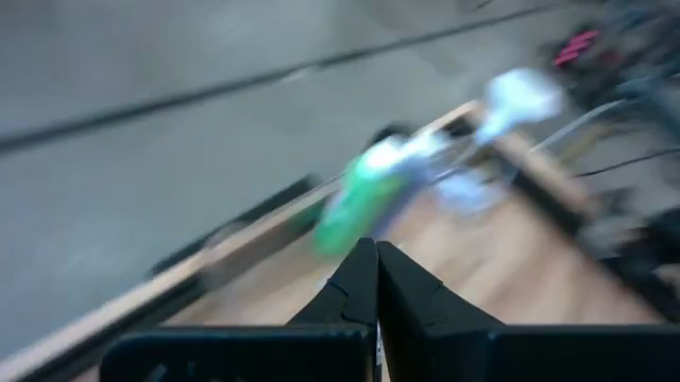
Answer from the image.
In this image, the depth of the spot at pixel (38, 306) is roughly 97.4 cm.
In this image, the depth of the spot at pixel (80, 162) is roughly 126.4 cm.
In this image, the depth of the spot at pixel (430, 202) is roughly 52.2 cm.
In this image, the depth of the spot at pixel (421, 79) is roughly 249.2 cm.
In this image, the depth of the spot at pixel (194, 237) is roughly 124.9 cm.
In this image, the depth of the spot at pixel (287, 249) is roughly 39.3 cm.
